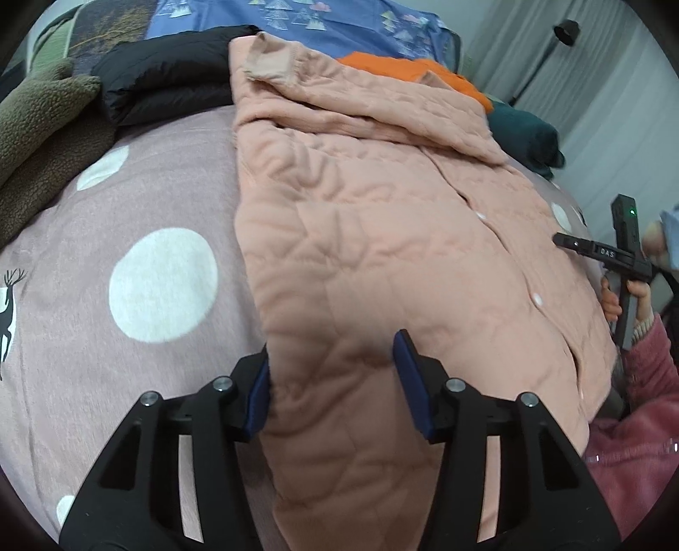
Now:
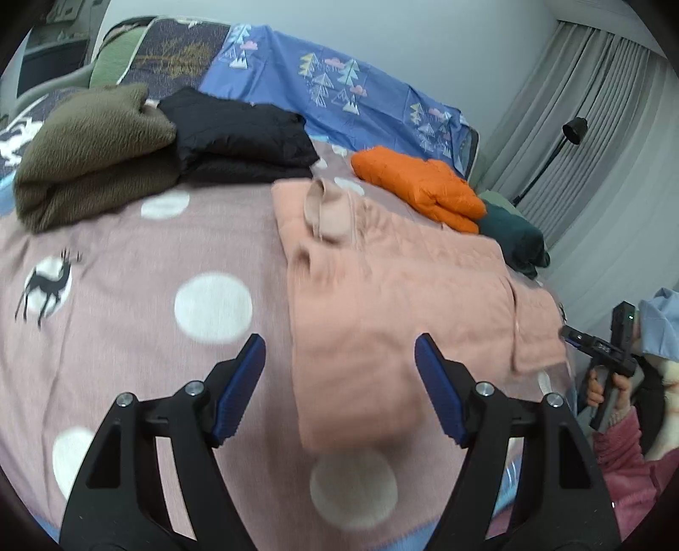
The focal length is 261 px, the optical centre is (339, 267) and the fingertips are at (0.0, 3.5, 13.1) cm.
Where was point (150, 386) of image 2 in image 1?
[106, 425]
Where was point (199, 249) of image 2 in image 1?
[138, 203]
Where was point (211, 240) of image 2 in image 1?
[153, 185]
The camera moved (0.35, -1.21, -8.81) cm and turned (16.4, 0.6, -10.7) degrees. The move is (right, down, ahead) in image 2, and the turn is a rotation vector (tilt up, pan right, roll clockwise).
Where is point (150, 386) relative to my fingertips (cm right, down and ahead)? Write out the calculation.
In image 1: (106, 425)
Lens distortion: too large to triangulate
Estimated depth ≈ 13.3 cm
Right of the camera ≈ -13.3 cm
Down from the camera ≈ 8.4 cm
From the fingertips = (right, down, depth) − fingertips = (-13.3, 8.4, 13.3) − (0.0, 3.5, 13.1) = (-13.3, 4.9, 0.2) cm
Between the fingers? no
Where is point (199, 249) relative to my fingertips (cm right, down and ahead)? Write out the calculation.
In image 1: (138, 203)
Lens distortion: too large to triangulate
Estimated depth ≈ 24.3 cm
Right of the camera ≈ -14.6 cm
Down from the camera ≈ -1.9 cm
From the fingertips = (right, down, depth) − fingertips = (-14.6, -1.9, 24.3) − (0.0, 3.5, 13.1) = (-14.6, -5.4, 11.2) cm
Between the fingers? no
